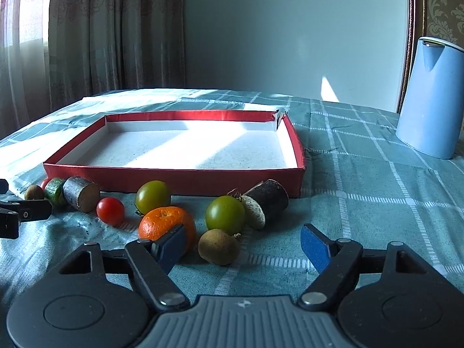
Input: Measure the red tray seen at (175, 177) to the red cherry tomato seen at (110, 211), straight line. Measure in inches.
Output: 2.9
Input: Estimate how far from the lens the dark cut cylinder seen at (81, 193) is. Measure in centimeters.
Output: 19.7
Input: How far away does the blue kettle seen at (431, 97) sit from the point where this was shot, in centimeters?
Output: 34.1
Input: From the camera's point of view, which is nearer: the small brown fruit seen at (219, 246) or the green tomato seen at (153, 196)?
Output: small brown fruit
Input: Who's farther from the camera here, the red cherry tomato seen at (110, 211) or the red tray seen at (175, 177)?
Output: red tray
